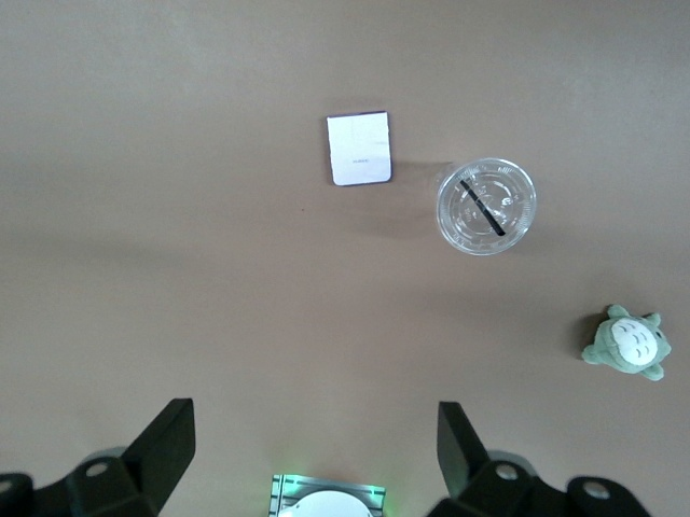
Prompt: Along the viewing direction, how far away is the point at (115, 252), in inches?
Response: 23 in

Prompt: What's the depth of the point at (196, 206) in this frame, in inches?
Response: 22 in

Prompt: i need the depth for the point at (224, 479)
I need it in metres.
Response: 0.72 m

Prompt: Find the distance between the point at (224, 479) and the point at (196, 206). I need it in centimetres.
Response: 48 cm

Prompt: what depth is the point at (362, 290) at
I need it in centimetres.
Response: 60 cm

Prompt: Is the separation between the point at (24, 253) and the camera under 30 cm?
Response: no

